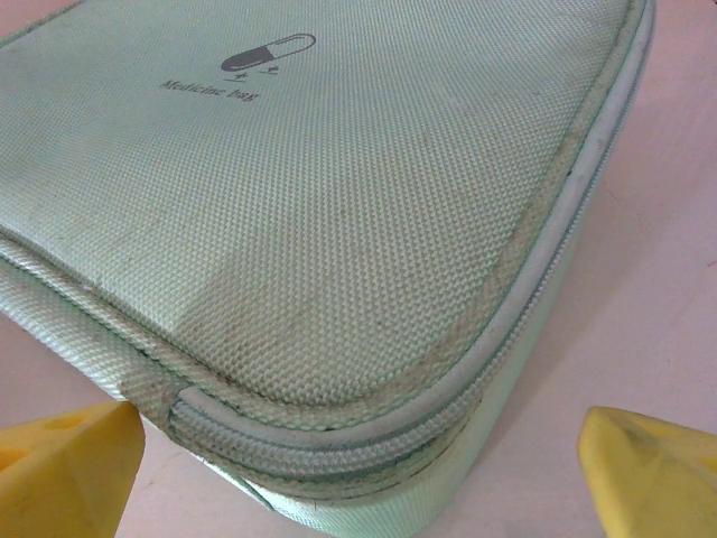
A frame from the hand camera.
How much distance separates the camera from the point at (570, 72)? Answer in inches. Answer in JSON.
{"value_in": 5}
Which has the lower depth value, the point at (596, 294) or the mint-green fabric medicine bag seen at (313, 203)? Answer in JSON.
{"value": "mint-green fabric medicine bag seen at (313, 203)"}
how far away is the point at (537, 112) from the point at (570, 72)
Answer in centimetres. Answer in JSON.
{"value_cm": 2}
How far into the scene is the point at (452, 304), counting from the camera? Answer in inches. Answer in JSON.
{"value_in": 3}
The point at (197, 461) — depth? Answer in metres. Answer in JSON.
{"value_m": 0.16}
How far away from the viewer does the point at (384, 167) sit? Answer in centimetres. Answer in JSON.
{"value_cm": 11}
